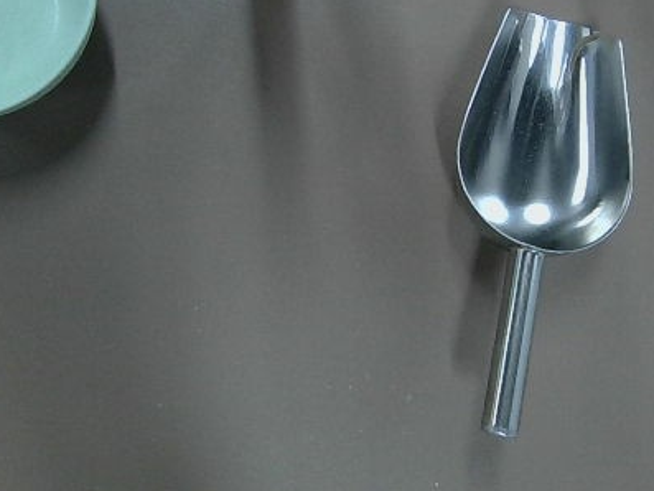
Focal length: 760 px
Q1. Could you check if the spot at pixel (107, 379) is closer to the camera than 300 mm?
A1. No

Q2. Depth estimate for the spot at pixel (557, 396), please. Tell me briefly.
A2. Somewhere near 436 mm.

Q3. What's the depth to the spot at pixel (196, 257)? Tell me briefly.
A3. Somewhere near 421 mm.

